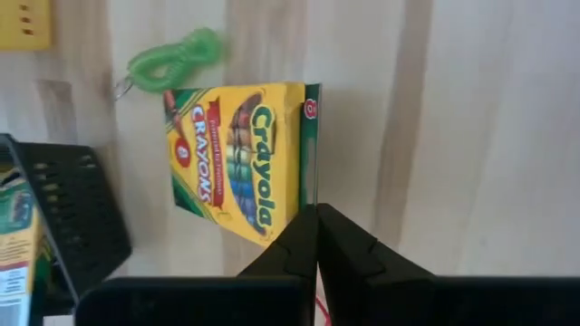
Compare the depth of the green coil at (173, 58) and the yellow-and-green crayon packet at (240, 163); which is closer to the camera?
yellow-and-green crayon packet

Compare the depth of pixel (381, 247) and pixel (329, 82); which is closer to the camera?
pixel (381, 247)

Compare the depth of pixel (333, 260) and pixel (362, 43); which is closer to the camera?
pixel (333, 260)

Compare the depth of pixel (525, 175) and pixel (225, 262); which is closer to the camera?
pixel (525, 175)

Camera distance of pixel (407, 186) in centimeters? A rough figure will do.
14

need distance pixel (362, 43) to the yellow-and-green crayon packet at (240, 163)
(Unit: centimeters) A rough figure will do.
8

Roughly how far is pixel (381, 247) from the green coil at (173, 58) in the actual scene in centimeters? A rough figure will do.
16

